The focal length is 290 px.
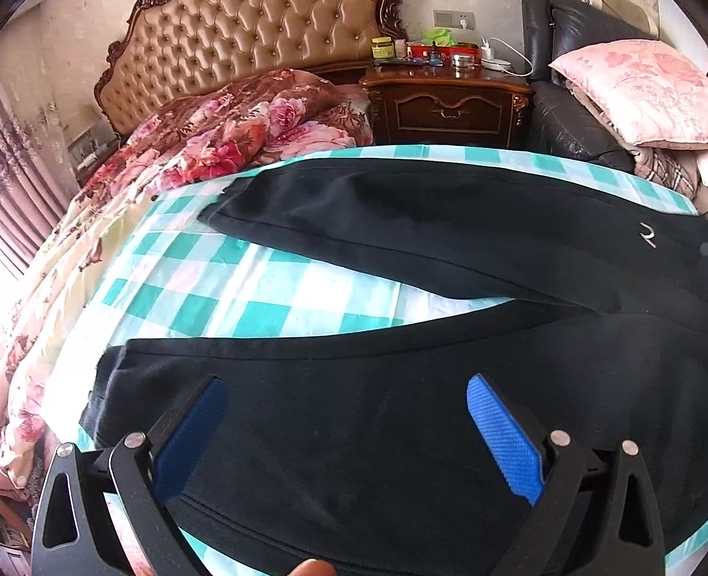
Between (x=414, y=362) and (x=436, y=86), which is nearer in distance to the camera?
(x=414, y=362)

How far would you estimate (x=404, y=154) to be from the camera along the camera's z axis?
1.399 feet

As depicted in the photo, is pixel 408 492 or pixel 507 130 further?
pixel 507 130

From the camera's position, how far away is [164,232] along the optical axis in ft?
1.507

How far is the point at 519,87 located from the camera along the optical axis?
0.662 meters

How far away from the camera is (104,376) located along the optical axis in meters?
0.264

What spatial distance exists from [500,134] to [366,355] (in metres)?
0.972

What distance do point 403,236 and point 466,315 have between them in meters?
0.097

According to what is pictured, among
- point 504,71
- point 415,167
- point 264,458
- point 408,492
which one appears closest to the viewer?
point 408,492

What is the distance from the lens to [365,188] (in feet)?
1.131

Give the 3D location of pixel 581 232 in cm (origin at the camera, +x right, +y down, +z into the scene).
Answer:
(25.7, -6.4, 25.0)

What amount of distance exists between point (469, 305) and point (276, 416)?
0.622 feet

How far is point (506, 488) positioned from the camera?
0.474 ft

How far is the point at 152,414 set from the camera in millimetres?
230

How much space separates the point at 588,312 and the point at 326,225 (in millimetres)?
284

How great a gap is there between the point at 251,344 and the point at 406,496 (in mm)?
190

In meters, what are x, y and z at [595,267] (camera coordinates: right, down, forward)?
(0.217, -0.020, 0.193)

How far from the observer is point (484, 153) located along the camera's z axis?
395 millimetres

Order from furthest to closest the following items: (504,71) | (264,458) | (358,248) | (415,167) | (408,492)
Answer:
(504,71) → (415,167) → (358,248) → (264,458) → (408,492)

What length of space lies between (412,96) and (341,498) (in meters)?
1.030

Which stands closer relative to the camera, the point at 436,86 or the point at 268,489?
the point at 268,489

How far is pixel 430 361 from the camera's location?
0.216 m

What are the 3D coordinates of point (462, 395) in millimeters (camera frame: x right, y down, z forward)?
(81, 79, 194)
